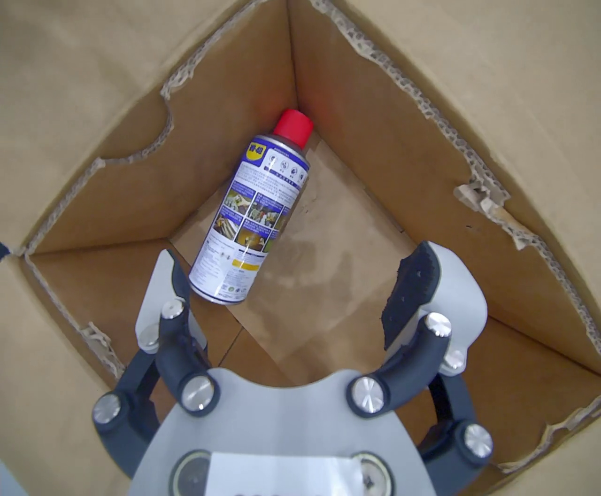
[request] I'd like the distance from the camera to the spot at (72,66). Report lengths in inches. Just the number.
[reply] 4.0
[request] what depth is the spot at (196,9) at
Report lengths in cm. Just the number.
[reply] 10.2
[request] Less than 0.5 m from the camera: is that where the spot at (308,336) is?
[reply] yes
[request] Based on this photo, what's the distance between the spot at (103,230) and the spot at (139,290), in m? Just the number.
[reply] 0.056
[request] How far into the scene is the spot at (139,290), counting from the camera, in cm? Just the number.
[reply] 18.9
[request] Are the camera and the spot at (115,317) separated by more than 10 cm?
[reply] yes
